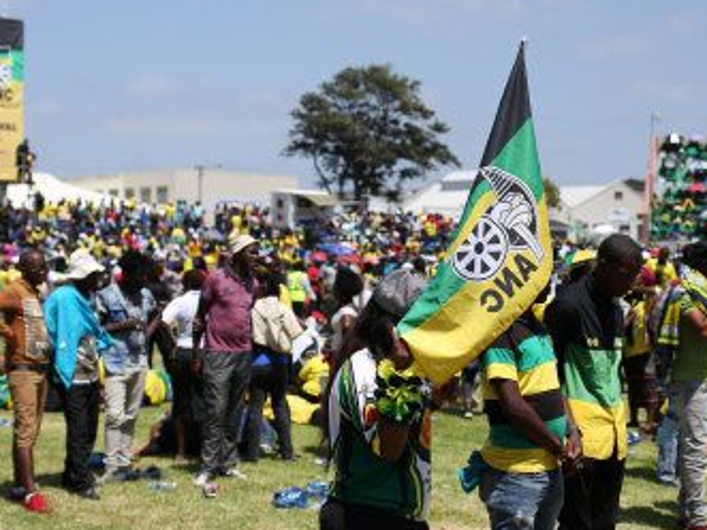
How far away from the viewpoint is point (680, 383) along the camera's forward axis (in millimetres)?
7271

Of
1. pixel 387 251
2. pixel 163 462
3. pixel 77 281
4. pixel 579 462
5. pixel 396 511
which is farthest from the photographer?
pixel 387 251

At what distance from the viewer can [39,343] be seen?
7.78 metres

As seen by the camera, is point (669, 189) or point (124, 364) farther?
point (669, 189)

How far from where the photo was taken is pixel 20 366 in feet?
25.4

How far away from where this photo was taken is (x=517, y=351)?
4.22m

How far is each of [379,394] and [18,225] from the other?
34.4 metres

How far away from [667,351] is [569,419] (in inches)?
217

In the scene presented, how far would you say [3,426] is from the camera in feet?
38.2

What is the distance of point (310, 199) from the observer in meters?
42.1

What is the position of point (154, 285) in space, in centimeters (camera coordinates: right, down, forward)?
(-200, 20, 1122)

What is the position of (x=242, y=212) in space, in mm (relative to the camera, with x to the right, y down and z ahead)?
(-4363, -2053, 43791)

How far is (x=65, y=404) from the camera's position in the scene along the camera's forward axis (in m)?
7.98

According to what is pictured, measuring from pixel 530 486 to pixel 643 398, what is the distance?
7.51m

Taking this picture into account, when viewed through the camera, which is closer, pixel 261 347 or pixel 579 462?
pixel 579 462

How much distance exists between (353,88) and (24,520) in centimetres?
6758

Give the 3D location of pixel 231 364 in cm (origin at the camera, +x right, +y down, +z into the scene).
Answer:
(-93, 76, 851)

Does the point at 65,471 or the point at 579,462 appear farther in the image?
the point at 65,471

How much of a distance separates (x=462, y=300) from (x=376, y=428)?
2.09ft

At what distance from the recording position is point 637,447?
35.7 feet

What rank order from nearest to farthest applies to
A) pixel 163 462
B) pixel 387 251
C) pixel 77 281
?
pixel 77 281 < pixel 163 462 < pixel 387 251

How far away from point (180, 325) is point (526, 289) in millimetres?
5997

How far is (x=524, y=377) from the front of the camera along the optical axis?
13.9 feet
